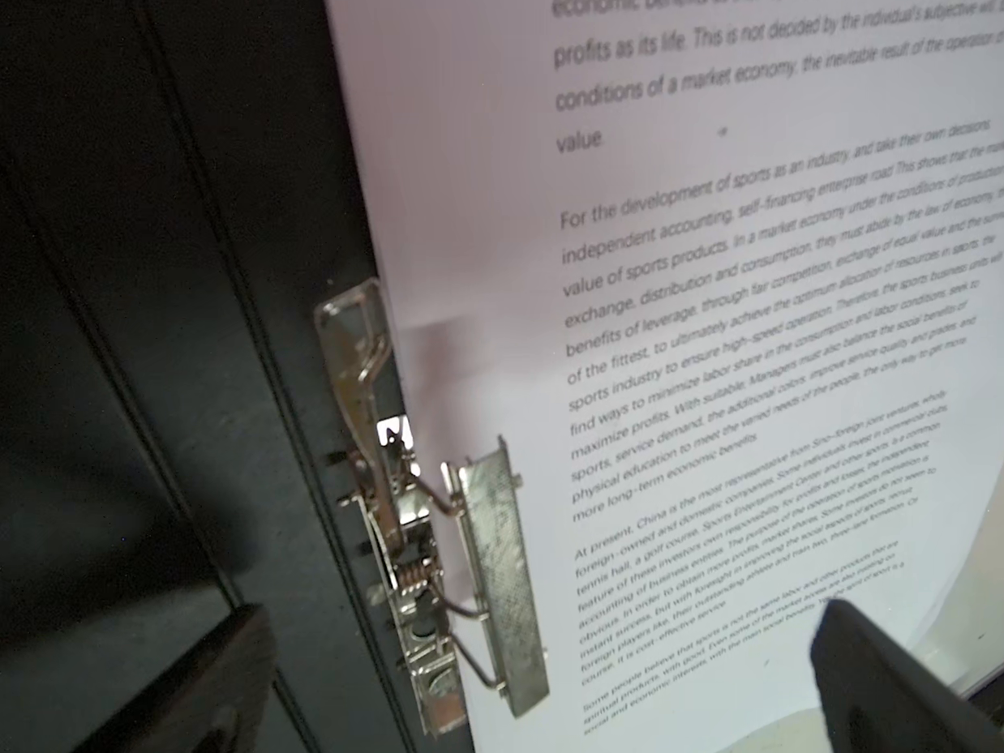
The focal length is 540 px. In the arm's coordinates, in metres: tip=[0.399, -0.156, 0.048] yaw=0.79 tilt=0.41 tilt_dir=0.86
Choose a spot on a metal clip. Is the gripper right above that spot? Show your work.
Metal clip: pixel (483, 569)
Going straight down, the gripper lands at: (501, 587)
Error right in the picture ~ -0.004 m
Error up in the picture ~ 0.005 m
Picture right, in the arm's axes = (cos(yaw), sin(yaw)) = (cos(0.79), sin(0.79)) = (0.704, 0.710)
Picture up, in the arm's axes = (-sin(yaw), cos(yaw)) = (-0.710, 0.704)
Move = error right * picture right + error up * picture up = -0.004 * (0.704, 0.710) + 0.005 * (-0.710, 0.704) = (-0.006, 0.001) m
Target = tip + move = (0.399, -0.156) + (-0.006, 0.001) = (0.393, -0.155) m
Distance to move = sqrt((-0.006)**2 + 0.001**2) = 0.006 m
Lined up (within 0.02 m)? 0.006 < 0.02, so yes
